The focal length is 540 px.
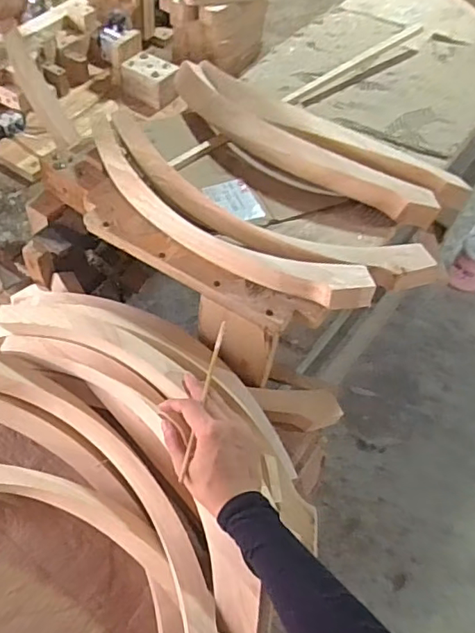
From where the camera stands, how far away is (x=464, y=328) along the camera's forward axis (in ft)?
6.586

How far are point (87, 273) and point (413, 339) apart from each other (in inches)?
52.49

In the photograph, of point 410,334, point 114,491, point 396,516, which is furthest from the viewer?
point 410,334

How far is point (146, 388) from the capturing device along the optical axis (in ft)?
2.107

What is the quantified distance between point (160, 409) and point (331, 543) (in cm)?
108.8

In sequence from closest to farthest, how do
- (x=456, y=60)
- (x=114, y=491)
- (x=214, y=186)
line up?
1. (x=114, y=491)
2. (x=214, y=186)
3. (x=456, y=60)

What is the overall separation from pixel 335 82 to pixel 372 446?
105.7cm

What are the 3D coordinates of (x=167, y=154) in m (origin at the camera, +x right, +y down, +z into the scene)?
(-0.115, -0.251, 0.897)

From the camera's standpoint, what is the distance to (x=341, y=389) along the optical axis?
1.744 meters

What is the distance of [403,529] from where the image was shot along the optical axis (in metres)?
1.515

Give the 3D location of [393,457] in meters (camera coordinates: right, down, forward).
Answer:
(0.466, 0.436, 1.676)

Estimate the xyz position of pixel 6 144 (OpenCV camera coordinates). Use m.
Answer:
(-0.470, -0.343, 1.106)

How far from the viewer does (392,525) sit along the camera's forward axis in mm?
1503

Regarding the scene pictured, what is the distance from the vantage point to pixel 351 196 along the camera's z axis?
832mm

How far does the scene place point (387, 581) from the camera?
141.3 centimetres

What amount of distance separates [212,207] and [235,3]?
712mm

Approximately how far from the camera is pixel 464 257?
6.711ft

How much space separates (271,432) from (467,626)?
1021mm

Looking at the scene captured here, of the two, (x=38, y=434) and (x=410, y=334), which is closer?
(x=38, y=434)

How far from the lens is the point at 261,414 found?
2.442ft

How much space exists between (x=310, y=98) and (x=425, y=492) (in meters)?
1.170

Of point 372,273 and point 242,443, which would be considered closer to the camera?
point 242,443
